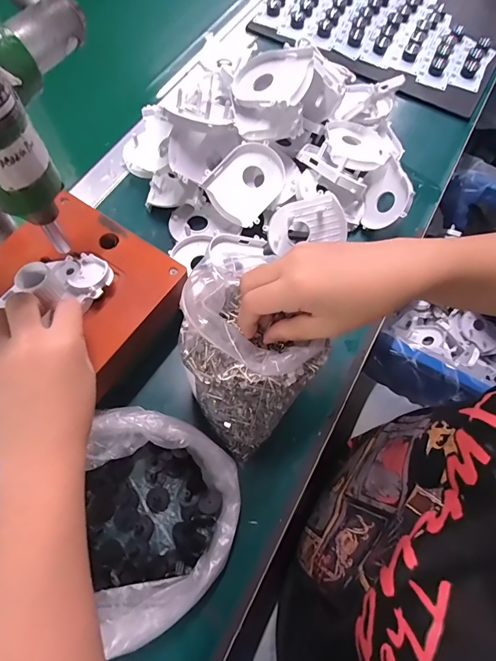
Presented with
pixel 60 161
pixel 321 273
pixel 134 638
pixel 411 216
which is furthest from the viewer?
pixel 60 161

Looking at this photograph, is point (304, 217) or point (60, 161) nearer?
point (304, 217)

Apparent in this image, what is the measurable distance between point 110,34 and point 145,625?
1001 millimetres

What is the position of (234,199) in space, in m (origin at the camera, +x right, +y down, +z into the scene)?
(-0.014, -0.139, 0.403)

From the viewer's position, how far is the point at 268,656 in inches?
16.55

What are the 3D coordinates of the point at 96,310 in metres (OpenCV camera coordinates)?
(-0.126, -0.017, 0.314)

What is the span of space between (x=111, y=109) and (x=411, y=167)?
69.5cm

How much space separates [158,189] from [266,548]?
1.246 ft

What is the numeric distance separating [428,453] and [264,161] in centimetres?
32.0

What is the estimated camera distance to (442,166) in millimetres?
483

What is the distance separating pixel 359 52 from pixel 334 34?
5.0cm

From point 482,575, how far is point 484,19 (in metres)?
0.874

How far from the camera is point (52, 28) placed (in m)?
0.216

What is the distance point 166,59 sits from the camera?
2.649 feet

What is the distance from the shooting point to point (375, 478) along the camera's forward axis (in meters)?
0.302

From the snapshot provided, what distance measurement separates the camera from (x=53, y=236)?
283 millimetres

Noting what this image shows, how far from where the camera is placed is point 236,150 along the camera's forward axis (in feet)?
1.304

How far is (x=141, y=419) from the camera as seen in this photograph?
1.006ft

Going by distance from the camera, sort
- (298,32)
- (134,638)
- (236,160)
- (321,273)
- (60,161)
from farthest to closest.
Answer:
(60,161)
(298,32)
(236,160)
(134,638)
(321,273)

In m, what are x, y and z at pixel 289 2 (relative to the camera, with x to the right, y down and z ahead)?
(0.065, -0.509, 0.588)

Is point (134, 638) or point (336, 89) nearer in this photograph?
point (134, 638)

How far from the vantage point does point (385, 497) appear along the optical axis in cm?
28.6

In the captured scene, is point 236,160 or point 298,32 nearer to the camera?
point 236,160
